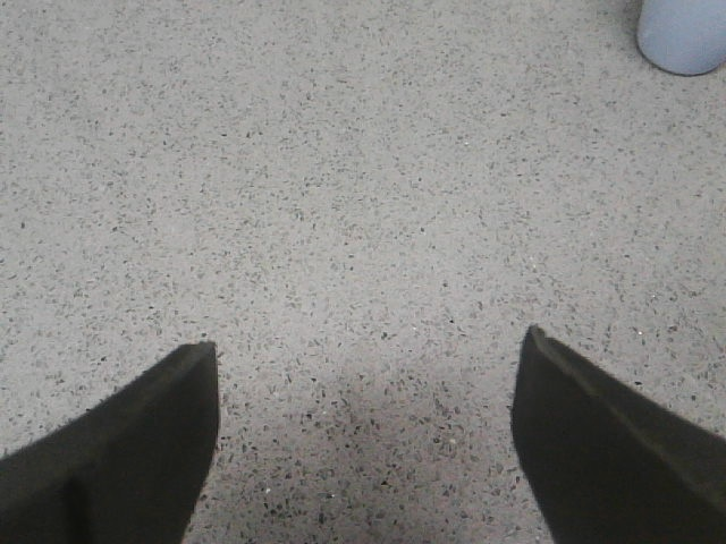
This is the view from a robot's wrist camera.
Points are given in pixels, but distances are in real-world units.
Q: How far is the spot at (x=534, y=512) to the spot at (x=49, y=41)? A rough figure will do.
A: Roughly 39 centimeters
Q: In this picture, how far from the camera is the spot at (x=563, y=183)? A rough figure will do.
A: Roughly 31 centimeters
Q: Give me the range from the camera to the spot at (x=345, y=136). A rough figure will do.
A: Roughly 32 centimeters
Q: Estimate the real-world distance between the spot at (x=705, y=24) and the spot at (x=469, y=172). A rough figure will do.
A: Roughly 15 centimeters
Q: Does the spot at (x=49, y=41) or the spot at (x=469, y=172) sit farther from the camera?
A: The spot at (x=49, y=41)
Q: Relative to the camera, is the spot at (x=166, y=69) nearer than the spot at (x=534, y=512)? Yes or no?
A: No
Q: Could you estimate how far the spot at (x=705, y=24) is from the camera? A rough figure will do.
A: Roughly 31 centimeters
